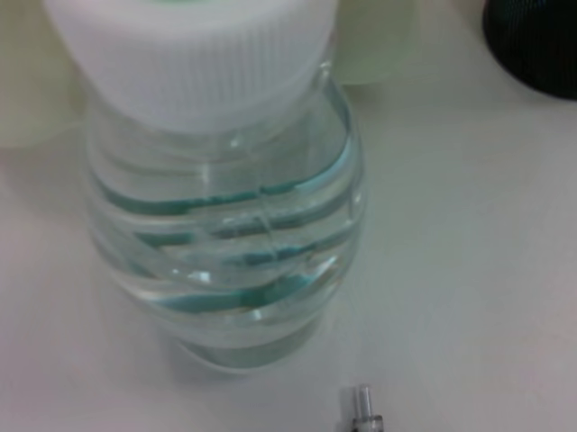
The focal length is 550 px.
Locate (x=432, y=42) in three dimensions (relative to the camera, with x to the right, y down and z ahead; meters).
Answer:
(0.073, -0.086, 0.269)

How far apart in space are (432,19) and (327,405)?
190 millimetres

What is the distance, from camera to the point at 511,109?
25.7 cm

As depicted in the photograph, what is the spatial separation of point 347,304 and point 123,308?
90mm

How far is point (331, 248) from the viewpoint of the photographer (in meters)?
0.226

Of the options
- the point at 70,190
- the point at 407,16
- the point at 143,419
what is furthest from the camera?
the point at 407,16

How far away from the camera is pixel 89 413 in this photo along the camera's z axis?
8.18 inches

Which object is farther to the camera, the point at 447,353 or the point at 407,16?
the point at 407,16

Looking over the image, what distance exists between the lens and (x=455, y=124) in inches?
9.98

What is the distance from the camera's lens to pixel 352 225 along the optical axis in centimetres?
23.3

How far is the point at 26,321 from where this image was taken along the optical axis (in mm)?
219

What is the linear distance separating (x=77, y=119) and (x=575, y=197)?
222 mm

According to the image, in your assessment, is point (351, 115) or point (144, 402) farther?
point (351, 115)

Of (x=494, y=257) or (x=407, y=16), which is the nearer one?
(x=494, y=257)

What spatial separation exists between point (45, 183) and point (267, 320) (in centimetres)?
11.5

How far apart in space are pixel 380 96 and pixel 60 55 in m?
0.144

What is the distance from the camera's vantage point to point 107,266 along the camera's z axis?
225mm

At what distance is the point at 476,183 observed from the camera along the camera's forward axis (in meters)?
0.243

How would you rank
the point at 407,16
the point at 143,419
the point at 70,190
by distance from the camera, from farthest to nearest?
the point at 407,16
the point at 70,190
the point at 143,419

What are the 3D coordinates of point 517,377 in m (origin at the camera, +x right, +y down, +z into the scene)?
(0.091, 0.062, 0.215)

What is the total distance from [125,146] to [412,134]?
127 millimetres

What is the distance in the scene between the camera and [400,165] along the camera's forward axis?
24.6cm

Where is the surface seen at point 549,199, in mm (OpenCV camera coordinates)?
(116, -8, 241)
